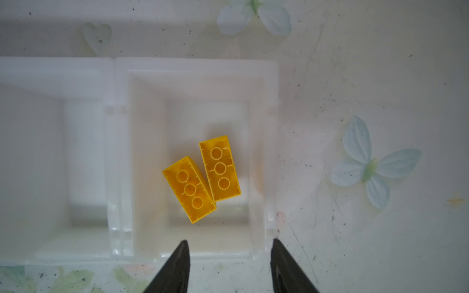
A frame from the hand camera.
A gripper closing on the yellow lego @ x=183, y=175 needs an opening of about 0.036 m.
End to end, the yellow lego @ x=183, y=175 spans about 0.063 m.
The camera sees the yellow lego @ x=183, y=175 at a depth of 0.179 m.
